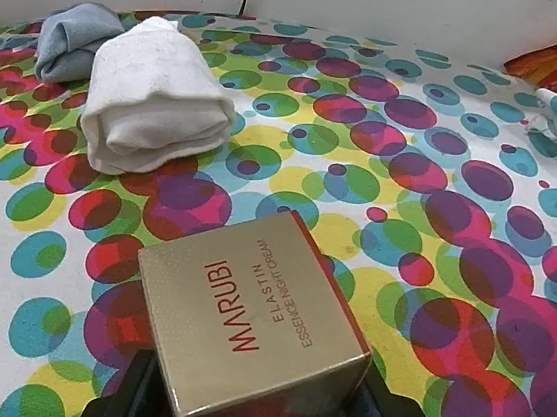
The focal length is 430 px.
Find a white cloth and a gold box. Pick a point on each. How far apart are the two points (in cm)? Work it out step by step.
White cloth: pixel (155, 105), depth ≈ 15.9 cm
Gold box: pixel (263, 349), depth ≈ 8.6 cm
Gap across the image ≈ 8.8 cm
Depth gap = 15.9 - 8.6 = 7.3 cm
Distance = √(gap across the image² + depth gap²) = √(8.8² + 7.3²) = 11.4 cm
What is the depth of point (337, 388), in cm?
9.1
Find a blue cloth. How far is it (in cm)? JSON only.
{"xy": [70, 39], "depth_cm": 20.6}
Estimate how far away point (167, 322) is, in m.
0.090
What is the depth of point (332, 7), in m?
0.272
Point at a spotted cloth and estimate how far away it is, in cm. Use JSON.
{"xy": [526, 274], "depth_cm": 14.7}
